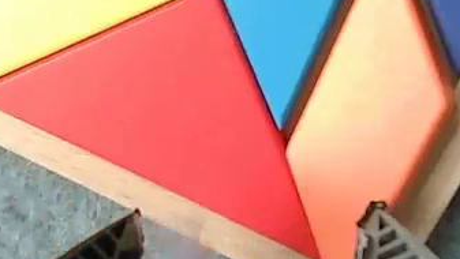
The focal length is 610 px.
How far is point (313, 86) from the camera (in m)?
0.129
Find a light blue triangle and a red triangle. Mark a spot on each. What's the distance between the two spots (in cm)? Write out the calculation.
Light blue triangle: at (281, 2), depth ≈ 12.6 cm
Red triangle: at (157, 94), depth ≈ 14.0 cm
Gap in the image plane ≈ 3.2 cm
Depth gap = 14.0 - 12.6 = 1.4 cm
Total distance = √(gap in the image plane² + depth gap²) = √(3.2² + 1.4²) = 3.5 cm
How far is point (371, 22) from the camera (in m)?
0.122
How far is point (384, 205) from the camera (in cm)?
12.5
